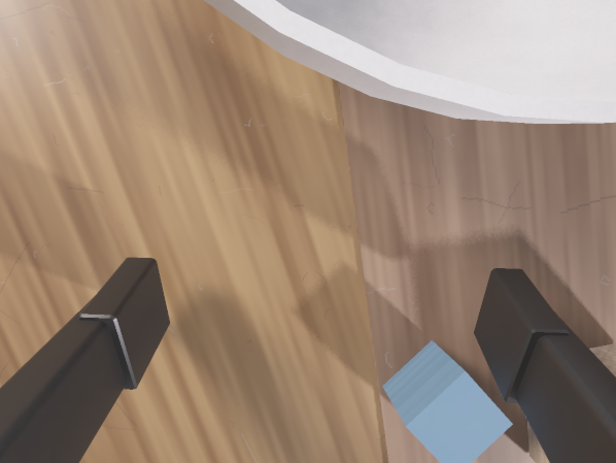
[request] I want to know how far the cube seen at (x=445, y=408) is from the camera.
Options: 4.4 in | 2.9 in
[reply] 4.4 in
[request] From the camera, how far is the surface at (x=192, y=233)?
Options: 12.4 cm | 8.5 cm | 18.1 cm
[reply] 12.4 cm
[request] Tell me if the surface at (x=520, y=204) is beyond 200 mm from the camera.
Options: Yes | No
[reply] No
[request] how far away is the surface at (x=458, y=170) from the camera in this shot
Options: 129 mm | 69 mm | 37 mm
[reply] 129 mm
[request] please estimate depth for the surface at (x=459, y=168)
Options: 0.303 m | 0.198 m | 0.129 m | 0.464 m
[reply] 0.129 m
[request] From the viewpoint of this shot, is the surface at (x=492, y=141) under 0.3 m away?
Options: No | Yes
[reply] Yes
